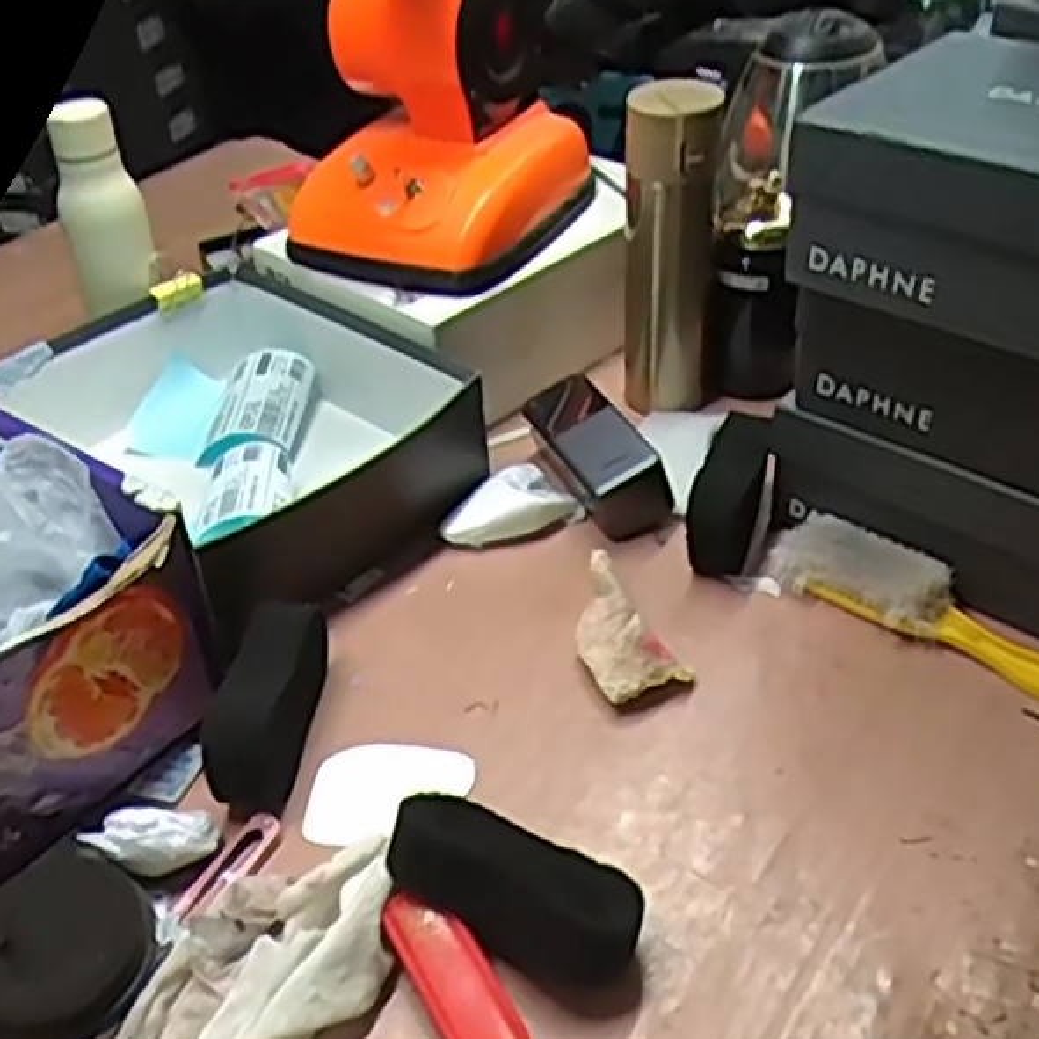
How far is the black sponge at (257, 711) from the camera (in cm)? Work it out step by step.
Endpoints: (300, 603), (234, 816)
True span ≈ 12.7 cm
Apparent span = sqrt((300 - 234)^2 + (816 - 603)^2) = 223 px
Focal length ≈ 1200 px
Distance = focal length * true span / apparent span = 1200 * 12.7 / 223 = 68.3 cm
